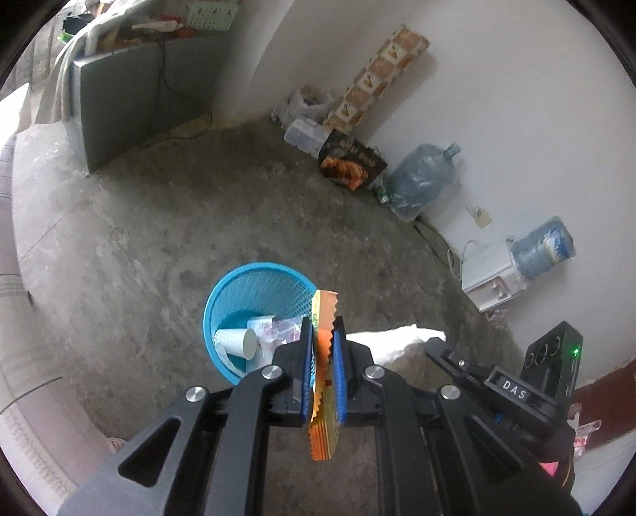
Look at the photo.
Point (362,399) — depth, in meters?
0.073 m
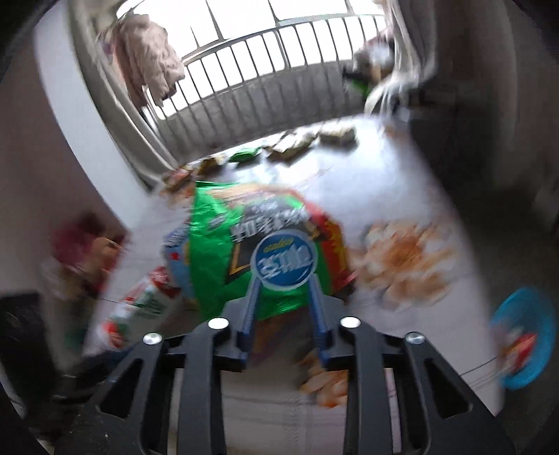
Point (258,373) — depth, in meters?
0.165 m
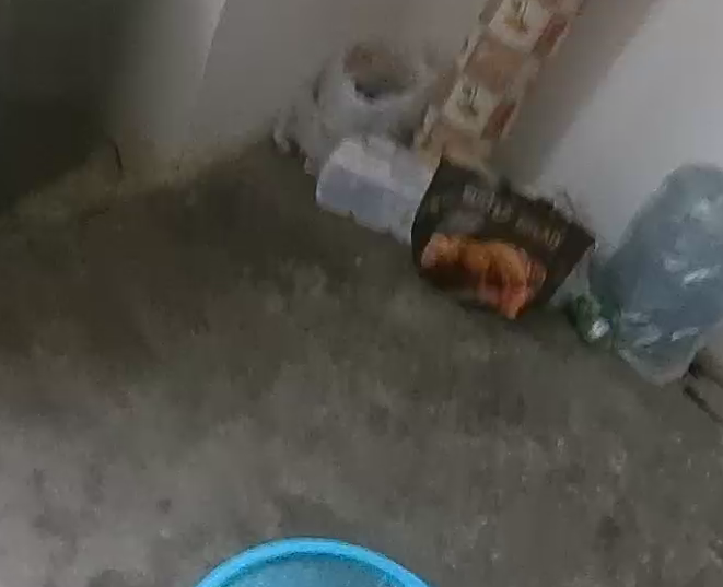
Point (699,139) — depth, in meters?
1.220 m
